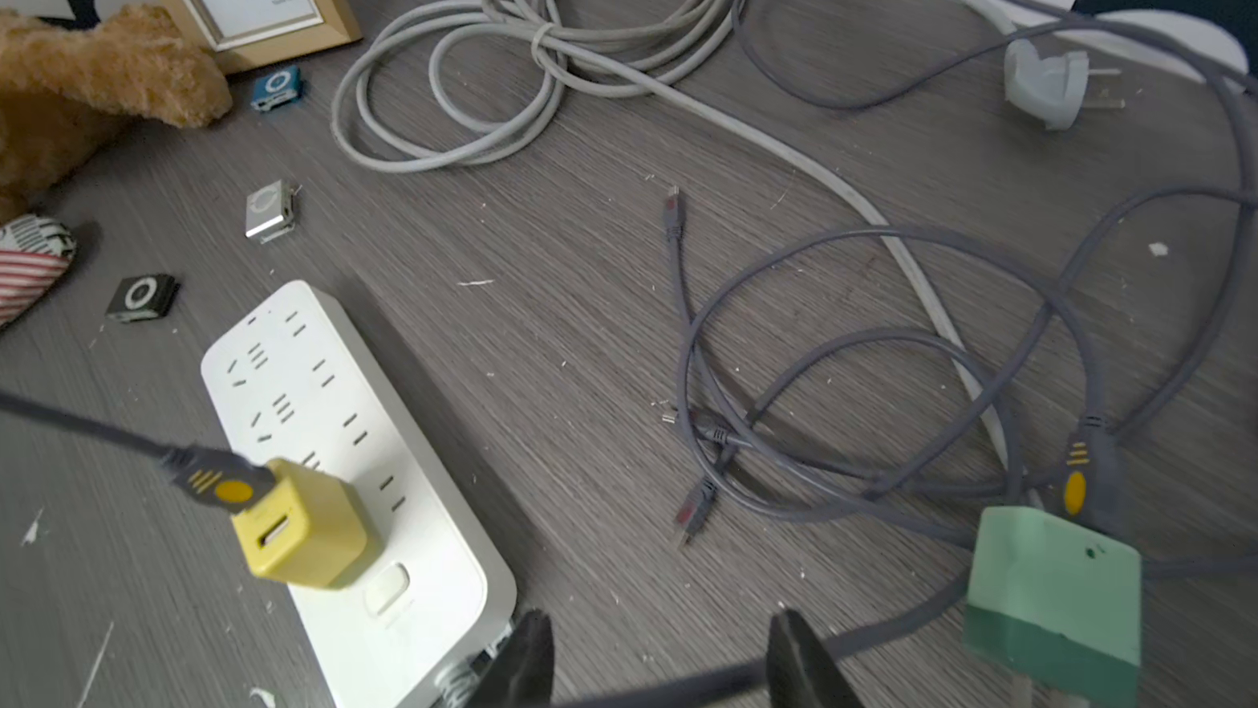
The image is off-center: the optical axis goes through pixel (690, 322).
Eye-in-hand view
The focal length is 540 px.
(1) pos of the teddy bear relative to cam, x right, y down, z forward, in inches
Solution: (-19.1, -6.7, 16.3)
